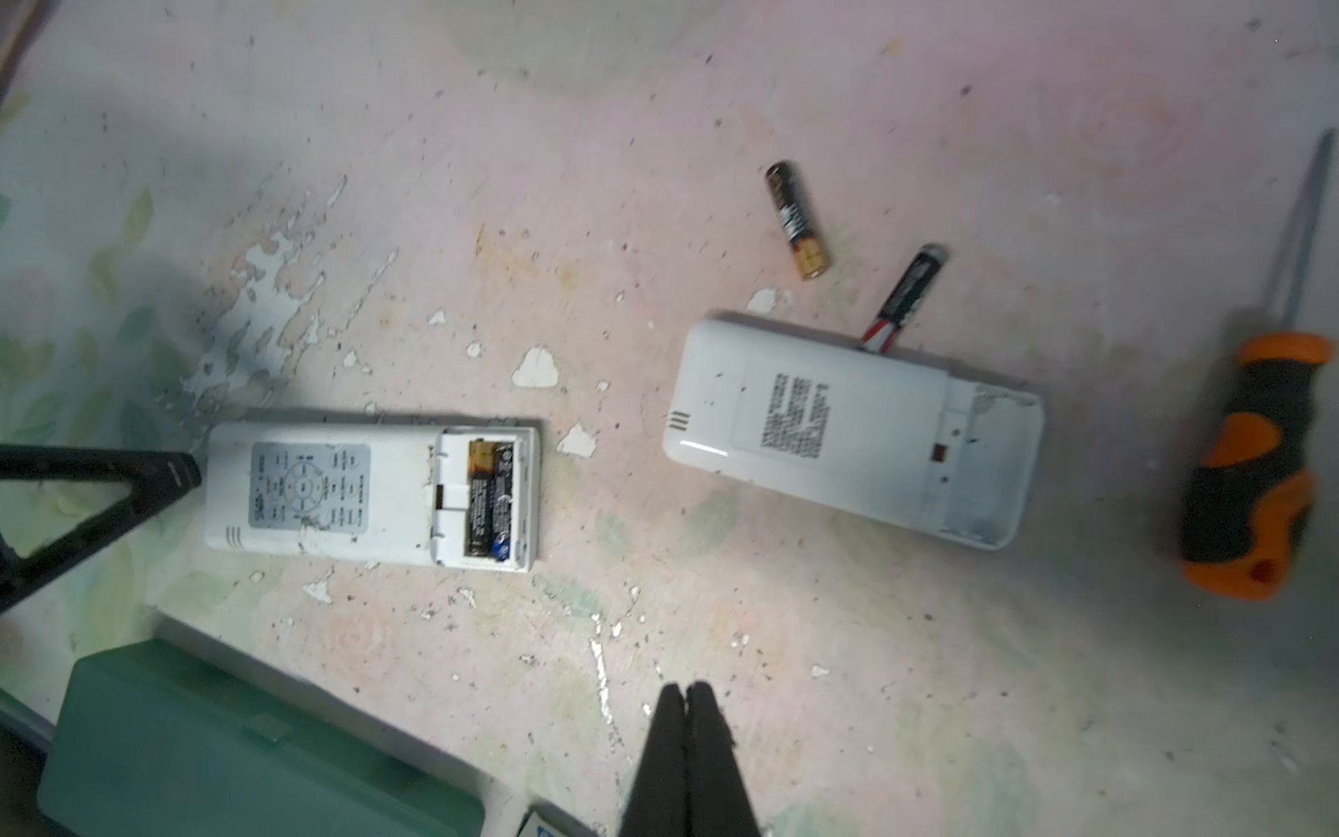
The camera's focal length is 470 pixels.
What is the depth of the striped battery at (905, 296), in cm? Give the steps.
Real size ≈ 4.8 cm
Opposite edges: (870, 351), (940, 245)
Size in pixels = √((940 - 870)² + (351 - 245)²) = 127 px
Distance from the camera = focal length · real size / size in pixels = 470 · 4.8 / 127 = 17.8 cm
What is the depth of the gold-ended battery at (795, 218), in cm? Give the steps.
Real size ≈ 4.5 cm
Opposite edges: (775, 163), (817, 275)
Size in pixels = √((817 - 775)² + (275 - 163)²) = 120 px
Distance from the camera = focal length · real size / size in pixels = 470 · 4.5 / 120 = 17.6 cm
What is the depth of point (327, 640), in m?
0.219
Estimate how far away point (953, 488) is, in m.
0.163
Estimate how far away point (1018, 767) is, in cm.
17.0
